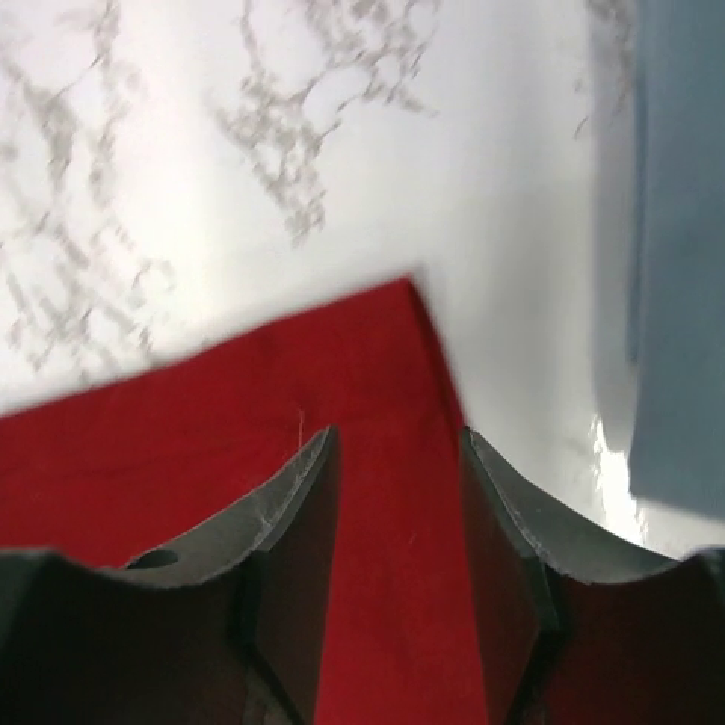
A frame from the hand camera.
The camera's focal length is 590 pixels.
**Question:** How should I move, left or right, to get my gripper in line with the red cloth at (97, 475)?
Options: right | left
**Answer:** left

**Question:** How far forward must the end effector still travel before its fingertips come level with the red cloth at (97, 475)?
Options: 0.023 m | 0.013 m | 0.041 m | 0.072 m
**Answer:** 0.023 m

